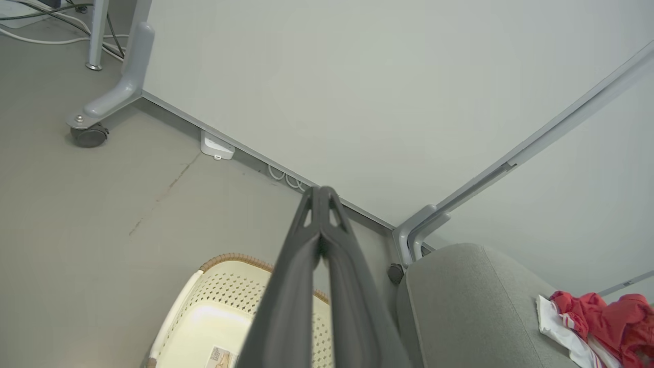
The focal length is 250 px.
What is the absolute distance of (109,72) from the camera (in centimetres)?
71.7

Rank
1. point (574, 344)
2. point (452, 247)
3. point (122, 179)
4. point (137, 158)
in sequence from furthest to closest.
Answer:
point (452, 247) > point (137, 158) > point (122, 179) > point (574, 344)

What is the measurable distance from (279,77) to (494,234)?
3.102 ft

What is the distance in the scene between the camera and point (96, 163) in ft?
1.71

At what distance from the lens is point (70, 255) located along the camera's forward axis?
1.300 feet

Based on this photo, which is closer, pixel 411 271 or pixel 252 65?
pixel 252 65

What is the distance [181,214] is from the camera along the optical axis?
562mm

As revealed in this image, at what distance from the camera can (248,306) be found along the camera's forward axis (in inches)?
18.75

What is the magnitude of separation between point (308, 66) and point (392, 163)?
0.36 meters

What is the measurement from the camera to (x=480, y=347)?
455 mm

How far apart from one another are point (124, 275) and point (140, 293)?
43mm

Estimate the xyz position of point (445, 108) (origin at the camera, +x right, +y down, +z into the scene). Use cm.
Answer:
(31.1, -17.3, 64.0)

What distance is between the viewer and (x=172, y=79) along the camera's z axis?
619 mm

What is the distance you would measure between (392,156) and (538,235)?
70.6 cm

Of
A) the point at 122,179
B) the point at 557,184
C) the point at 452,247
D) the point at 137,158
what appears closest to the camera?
the point at 122,179

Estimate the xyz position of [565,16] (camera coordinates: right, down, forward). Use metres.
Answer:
(0.514, -0.341, 0.500)

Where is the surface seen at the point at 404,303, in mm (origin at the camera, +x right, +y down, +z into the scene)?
(216, 347, 670)

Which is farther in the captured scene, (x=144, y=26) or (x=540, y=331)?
(x=144, y=26)

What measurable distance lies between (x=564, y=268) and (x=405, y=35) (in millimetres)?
1241

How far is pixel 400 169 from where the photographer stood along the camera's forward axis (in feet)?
2.51

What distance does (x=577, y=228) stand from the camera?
34.97 inches

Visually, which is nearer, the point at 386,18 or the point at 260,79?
the point at 386,18

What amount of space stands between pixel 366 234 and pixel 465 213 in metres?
0.36
